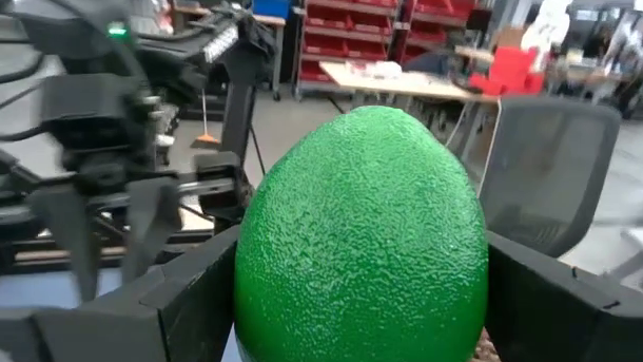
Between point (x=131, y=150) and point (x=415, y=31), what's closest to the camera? point (x=131, y=150)
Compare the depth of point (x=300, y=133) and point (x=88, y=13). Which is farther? point (x=300, y=133)
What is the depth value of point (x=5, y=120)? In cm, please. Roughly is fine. 269
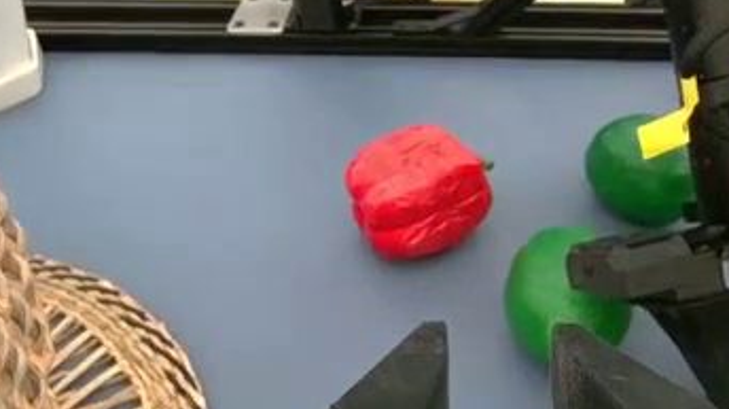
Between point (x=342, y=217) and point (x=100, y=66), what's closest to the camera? point (x=342, y=217)
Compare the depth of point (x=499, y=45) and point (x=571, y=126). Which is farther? point (x=499, y=45)
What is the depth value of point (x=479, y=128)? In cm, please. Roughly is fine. 54
